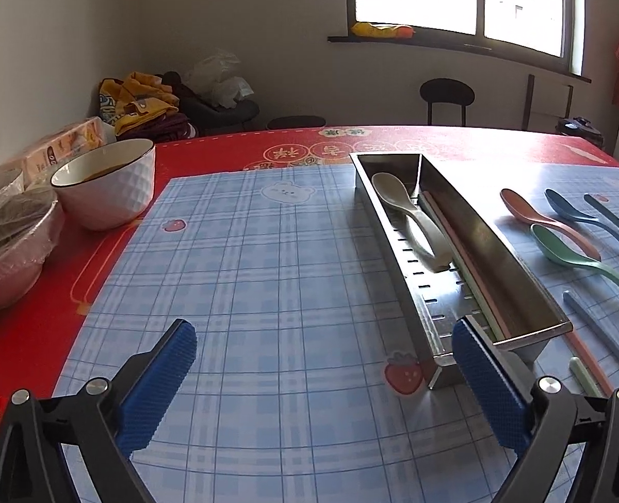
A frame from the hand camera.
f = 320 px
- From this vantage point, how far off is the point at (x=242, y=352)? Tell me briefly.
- 19.6 centimetres or so.
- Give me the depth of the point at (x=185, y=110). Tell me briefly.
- That's 88.4 centimetres.
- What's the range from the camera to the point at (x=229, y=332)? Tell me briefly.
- 21.0 centimetres.
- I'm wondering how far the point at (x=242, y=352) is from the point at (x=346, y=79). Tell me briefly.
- roughly 124.5 centimetres
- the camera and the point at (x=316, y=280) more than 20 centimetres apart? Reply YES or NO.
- YES.
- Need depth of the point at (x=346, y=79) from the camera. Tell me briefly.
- It's roughly 115.9 centimetres from the lens.
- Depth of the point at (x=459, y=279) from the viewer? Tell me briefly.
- I'd say 23.6 centimetres.
